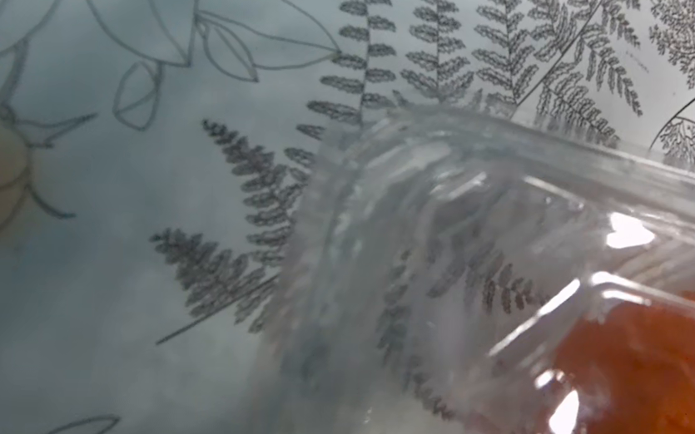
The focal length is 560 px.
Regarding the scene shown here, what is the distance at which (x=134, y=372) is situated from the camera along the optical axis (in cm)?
10.5

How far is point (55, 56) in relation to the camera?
0.329 ft

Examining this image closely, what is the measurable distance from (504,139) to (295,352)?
6.6cm

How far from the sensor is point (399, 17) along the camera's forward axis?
0.405ft

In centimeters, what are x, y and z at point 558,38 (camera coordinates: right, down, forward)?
(5.7, -4.6, 14.4)

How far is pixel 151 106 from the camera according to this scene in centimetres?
10.5

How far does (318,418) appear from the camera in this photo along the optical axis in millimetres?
117

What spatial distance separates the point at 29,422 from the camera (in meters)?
0.100

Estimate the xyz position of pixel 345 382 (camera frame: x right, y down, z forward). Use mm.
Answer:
(1, 31, 119)

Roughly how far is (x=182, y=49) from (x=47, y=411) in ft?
0.181

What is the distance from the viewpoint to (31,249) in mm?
100

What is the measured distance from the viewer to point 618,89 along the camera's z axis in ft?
0.506

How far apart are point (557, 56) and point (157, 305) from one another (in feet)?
0.354

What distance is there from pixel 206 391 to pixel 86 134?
4.3 cm

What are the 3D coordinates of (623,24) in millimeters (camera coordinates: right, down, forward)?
(84, -56, 155)

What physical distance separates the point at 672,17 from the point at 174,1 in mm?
152

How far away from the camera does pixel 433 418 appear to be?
0.418ft

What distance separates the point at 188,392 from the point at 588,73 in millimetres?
121
